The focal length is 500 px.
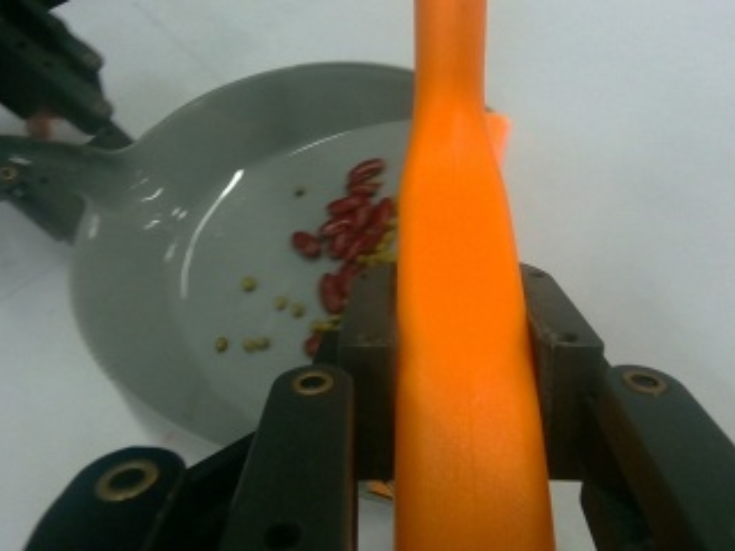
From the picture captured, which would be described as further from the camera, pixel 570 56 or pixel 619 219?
pixel 570 56

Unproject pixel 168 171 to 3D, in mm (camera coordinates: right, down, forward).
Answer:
(-89, -47, 232)

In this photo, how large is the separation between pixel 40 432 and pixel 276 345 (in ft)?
0.307

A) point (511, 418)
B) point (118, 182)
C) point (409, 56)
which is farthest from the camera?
point (409, 56)

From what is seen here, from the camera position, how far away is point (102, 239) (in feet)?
0.682

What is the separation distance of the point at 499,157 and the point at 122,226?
165 millimetres

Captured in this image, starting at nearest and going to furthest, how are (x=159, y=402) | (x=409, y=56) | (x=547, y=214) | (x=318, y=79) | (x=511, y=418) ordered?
(x=511, y=418) < (x=159, y=402) < (x=547, y=214) < (x=318, y=79) < (x=409, y=56)

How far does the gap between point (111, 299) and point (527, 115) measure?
0.196m

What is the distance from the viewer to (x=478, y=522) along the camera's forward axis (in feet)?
0.217

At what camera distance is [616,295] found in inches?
6.90

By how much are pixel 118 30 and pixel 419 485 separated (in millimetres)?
375

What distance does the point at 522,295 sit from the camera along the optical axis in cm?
8.9

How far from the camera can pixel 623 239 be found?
0.611ft

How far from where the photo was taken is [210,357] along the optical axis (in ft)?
0.646

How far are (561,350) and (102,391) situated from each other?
0.184m

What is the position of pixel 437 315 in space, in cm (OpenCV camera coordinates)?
(1.2, 0.7, 8.5)

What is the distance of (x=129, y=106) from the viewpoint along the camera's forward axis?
0.294 m

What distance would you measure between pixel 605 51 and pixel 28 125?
275 millimetres

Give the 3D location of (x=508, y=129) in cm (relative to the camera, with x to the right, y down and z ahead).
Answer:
(6.6, -6.8, 22.8)

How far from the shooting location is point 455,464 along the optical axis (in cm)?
7.0

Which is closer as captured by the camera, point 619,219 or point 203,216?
point 619,219

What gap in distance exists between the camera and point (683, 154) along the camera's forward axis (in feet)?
0.660

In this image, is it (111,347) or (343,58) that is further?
(343,58)
